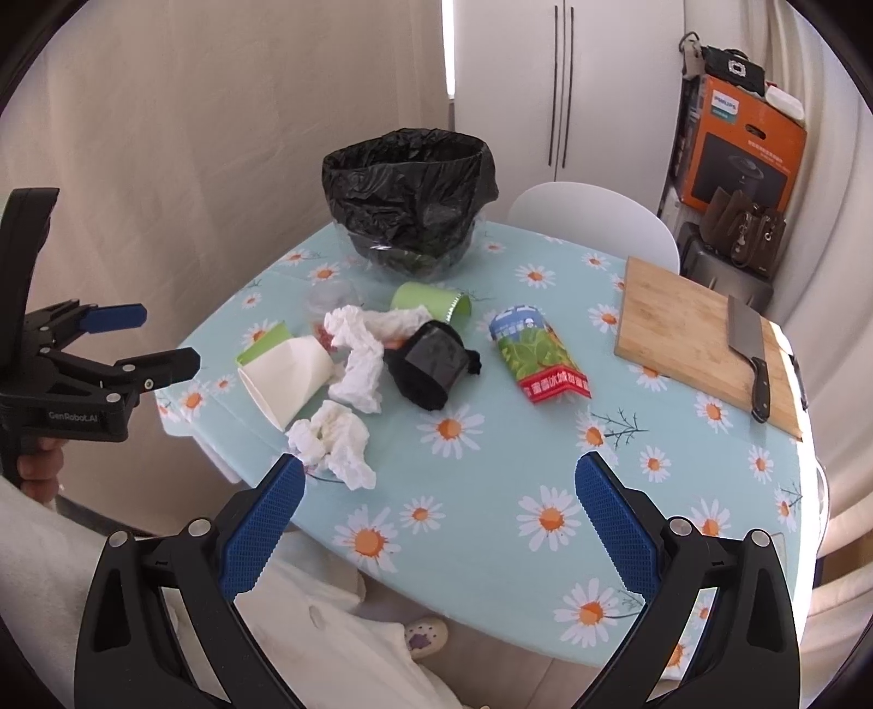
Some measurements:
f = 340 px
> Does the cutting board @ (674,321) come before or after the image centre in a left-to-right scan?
after
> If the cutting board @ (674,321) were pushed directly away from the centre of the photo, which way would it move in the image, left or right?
right
